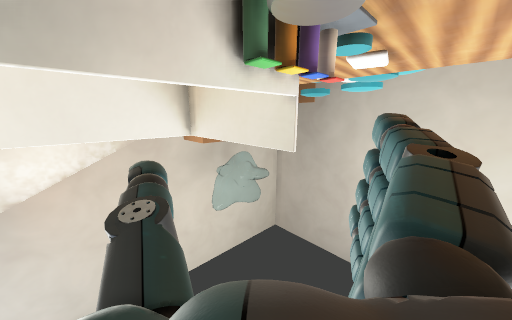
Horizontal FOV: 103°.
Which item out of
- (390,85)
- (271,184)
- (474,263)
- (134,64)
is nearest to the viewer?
(474,263)

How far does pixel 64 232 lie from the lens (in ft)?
4.858

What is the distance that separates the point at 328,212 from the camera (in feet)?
8.290

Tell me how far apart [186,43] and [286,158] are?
2.701 metres

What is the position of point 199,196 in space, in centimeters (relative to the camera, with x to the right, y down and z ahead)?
(-61.4, 39.7, 221.0)

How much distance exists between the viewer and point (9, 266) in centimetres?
131.9

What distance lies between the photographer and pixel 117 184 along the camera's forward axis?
5.452 ft

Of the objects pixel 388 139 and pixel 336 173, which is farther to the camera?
pixel 336 173

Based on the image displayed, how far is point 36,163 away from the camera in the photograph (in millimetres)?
1328

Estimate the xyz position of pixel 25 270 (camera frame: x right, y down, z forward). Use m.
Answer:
(-1.556, 0.746, 1.373)

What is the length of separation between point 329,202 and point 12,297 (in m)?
2.796

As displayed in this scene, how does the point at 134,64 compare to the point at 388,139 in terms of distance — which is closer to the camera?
the point at 388,139

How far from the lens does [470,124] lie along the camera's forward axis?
154.1 centimetres

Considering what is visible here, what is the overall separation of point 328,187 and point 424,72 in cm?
141.9

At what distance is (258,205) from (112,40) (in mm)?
2822

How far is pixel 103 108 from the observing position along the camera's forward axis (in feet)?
1.801

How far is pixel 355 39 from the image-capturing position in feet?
1.378

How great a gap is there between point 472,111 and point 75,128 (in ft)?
7.640

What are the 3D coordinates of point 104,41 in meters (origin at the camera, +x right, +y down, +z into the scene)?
(-0.137, -0.107, 0.184)

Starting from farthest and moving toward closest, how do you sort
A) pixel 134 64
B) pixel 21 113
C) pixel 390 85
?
pixel 390 85
pixel 21 113
pixel 134 64

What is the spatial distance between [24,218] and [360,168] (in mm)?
2777

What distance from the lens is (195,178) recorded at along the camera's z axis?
7.028 feet

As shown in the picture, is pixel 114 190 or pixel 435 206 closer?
pixel 435 206
